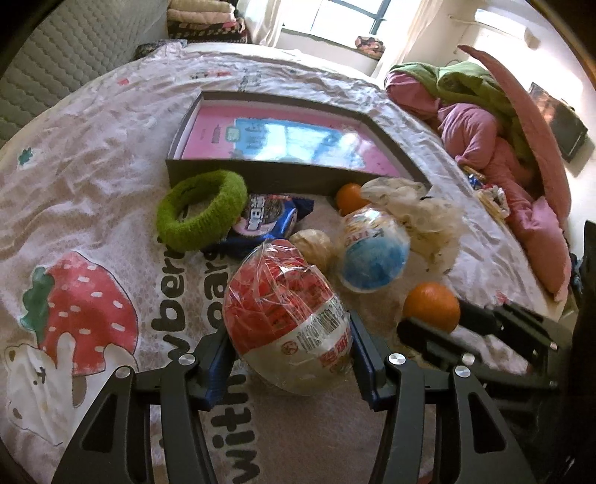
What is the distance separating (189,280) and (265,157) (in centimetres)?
16.6

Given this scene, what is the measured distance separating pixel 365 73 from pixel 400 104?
2.276 metres

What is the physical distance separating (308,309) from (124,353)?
0.109 m

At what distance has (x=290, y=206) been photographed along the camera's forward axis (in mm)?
170

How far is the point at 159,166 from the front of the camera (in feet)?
0.643

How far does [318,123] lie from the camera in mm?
338

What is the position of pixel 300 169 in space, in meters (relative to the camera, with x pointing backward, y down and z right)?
(-0.197, -0.078, 0.006)

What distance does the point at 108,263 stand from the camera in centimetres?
12.1

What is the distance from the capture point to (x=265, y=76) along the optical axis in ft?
1.533

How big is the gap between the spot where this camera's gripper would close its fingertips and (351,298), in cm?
4.9

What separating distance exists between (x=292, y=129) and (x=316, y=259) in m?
0.243

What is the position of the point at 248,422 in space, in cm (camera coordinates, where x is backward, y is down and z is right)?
(-9.8, 8.9, -2.5)

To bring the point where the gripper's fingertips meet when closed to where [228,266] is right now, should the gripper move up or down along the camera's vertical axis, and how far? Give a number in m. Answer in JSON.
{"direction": "up", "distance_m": 0.027}

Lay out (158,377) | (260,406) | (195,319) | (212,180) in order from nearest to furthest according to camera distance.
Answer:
(158,377)
(260,406)
(195,319)
(212,180)

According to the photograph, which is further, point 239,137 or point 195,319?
point 239,137

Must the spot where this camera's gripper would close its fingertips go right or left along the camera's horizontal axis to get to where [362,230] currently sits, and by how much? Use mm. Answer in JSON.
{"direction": "right", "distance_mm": 41}

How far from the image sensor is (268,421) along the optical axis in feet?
0.331

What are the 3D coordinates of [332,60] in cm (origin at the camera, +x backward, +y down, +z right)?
(-201.4, -235.4, 46.2)

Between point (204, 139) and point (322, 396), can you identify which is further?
point (204, 139)

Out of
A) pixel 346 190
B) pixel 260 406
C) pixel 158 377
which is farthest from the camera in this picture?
pixel 346 190

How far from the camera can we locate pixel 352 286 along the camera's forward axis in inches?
5.36

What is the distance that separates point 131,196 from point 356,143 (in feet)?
1.044

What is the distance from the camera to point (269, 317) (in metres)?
0.082

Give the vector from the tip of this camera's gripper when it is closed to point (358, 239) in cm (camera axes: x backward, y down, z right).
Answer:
(-0.3, -4.4, 3.8)

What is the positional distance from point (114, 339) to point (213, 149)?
0.702 feet

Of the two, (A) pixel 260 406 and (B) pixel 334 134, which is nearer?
(A) pixel 260 406

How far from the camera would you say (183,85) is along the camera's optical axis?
0.333m
